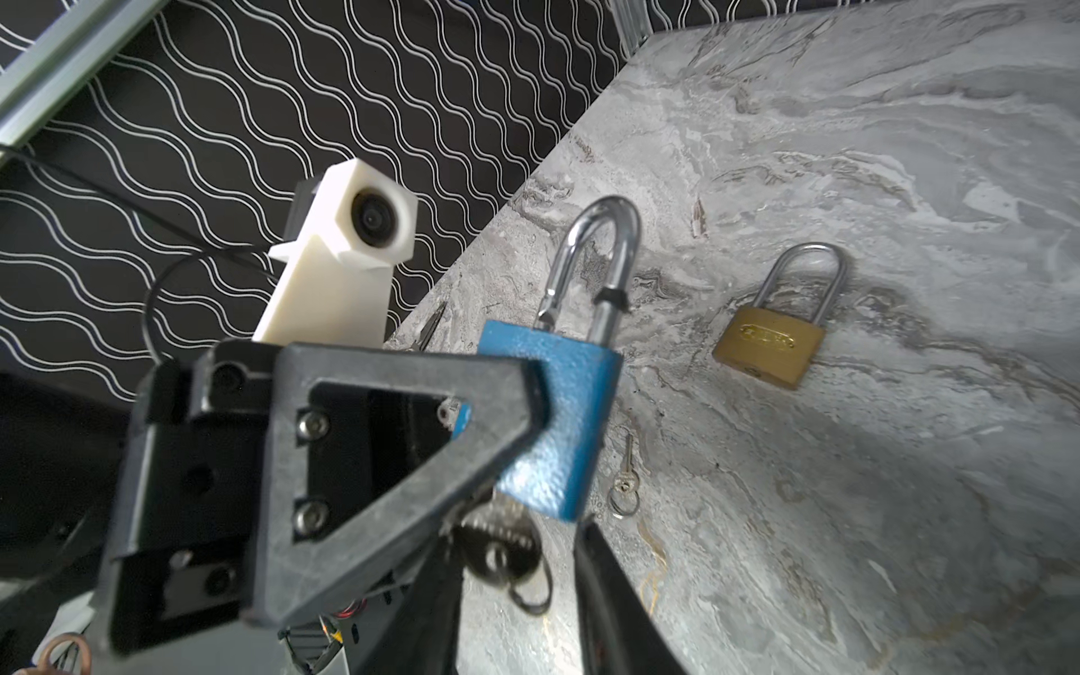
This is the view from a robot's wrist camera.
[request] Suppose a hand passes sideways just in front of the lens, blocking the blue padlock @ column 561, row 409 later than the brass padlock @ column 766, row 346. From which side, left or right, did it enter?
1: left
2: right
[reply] 2
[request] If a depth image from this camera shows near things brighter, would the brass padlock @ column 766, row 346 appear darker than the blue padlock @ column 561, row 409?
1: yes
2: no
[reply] 1
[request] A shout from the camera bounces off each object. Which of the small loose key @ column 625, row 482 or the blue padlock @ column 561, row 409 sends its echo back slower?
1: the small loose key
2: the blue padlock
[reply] 1
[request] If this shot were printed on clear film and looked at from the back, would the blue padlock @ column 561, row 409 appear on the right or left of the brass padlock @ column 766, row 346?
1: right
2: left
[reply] 1
